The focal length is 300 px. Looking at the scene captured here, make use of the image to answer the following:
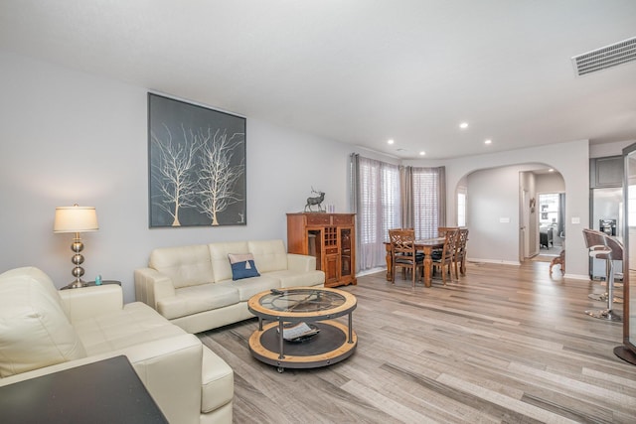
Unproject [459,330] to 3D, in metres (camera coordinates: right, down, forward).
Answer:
(1.53, 1.27, 3.25)

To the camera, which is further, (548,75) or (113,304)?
(548,75)

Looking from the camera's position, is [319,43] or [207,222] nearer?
[319,43]

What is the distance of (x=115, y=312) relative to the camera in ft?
8.48

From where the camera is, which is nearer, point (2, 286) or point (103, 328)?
point (2, 286)

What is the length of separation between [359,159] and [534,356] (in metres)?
4.44

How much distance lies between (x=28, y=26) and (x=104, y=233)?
74.8 inches

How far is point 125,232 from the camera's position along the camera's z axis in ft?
11.1

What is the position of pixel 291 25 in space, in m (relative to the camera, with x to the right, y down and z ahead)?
(-0.20, -1.45, 2.35)

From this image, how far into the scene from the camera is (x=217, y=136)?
4.11 metres

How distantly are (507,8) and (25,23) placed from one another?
3.62 meters

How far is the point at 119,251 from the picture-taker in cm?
332

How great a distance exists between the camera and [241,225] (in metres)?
4.44

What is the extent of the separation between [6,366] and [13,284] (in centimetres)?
42

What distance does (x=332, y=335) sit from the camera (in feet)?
9.52

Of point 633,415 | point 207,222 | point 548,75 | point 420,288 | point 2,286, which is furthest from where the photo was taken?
point 420,288

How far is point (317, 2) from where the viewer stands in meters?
2.09

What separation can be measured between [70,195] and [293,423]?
3017 millimetres

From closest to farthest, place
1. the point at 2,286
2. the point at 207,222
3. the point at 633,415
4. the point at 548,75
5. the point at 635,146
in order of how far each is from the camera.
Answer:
the point at 2,286
the point at 633,415
the point at 635,146
the point at 548,75
the point at 207,222

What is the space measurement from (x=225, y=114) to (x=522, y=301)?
499 cm

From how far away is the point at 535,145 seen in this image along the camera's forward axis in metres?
6.34

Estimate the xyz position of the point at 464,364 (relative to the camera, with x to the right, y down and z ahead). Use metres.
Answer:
(1.21, 1.26, 2.49)

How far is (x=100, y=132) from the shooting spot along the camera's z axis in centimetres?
322
